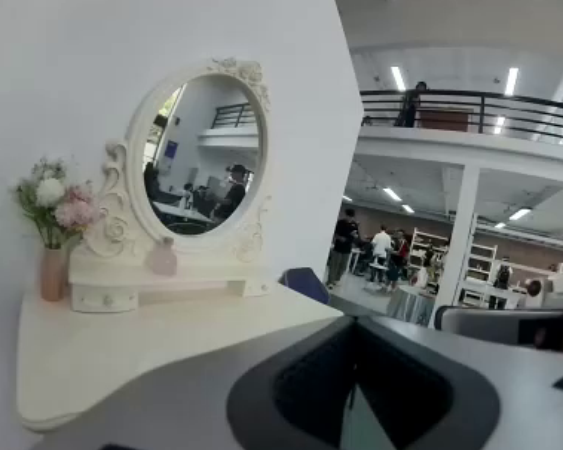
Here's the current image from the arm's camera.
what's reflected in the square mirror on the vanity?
The mirror is oval, not square, and it reflects people in the room and a railing on an upper level.
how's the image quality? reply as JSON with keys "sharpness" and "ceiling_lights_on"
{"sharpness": "soft", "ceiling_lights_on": true}
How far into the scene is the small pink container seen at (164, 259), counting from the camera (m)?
It's roughly 0.70 m from the lens.
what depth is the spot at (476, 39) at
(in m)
Depth: 2.53 m.
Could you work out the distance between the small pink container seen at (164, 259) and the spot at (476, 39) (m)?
My estimate is 5.95 m.
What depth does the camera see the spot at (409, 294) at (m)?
The depth is 2.65 m.
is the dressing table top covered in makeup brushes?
no, none on it
